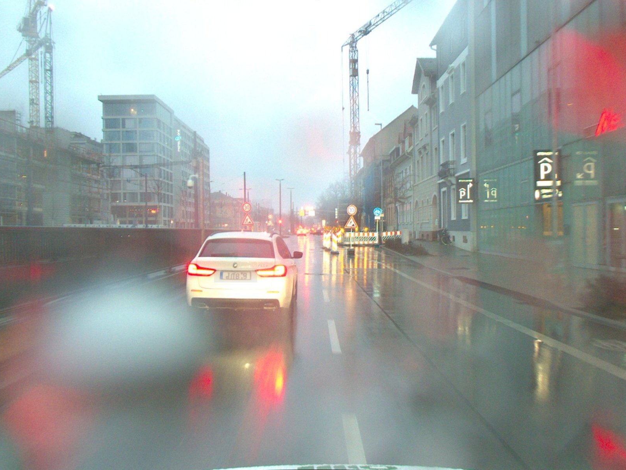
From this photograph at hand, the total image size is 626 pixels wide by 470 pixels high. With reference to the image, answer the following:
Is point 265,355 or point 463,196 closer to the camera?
point 265,355

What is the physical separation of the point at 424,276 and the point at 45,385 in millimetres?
43571

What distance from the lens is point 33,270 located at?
747cm

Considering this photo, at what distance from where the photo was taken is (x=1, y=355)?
6264 mm

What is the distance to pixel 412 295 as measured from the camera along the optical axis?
48557mm

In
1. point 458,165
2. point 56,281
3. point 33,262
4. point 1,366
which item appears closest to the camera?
point 1,366

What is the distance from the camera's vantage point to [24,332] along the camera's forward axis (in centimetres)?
676

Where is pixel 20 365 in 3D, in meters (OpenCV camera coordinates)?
(-2.97, 1.26, 6.43)

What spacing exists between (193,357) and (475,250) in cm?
3137

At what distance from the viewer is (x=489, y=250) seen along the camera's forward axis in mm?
36695

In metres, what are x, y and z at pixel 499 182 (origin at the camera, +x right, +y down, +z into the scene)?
(10.12, -2.70, 34.23)

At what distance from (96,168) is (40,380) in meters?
27.7

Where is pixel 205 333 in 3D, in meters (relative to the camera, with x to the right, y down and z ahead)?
(-1.62, 1.41, 9.53)

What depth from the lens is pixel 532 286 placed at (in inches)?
668

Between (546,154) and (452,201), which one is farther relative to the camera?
(452,201)

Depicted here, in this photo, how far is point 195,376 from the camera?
9451 millimetres

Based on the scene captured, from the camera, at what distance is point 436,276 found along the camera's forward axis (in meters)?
53.0

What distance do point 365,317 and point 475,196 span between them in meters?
14.3

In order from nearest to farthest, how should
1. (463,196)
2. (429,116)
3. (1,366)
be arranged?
(1,366) < (463,196) < (429,116)

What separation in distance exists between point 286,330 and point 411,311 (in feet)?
131

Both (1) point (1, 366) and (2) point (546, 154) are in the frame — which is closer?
(1) point (1, 366)

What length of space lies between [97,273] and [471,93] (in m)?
33.4

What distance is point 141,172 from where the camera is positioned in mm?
57242
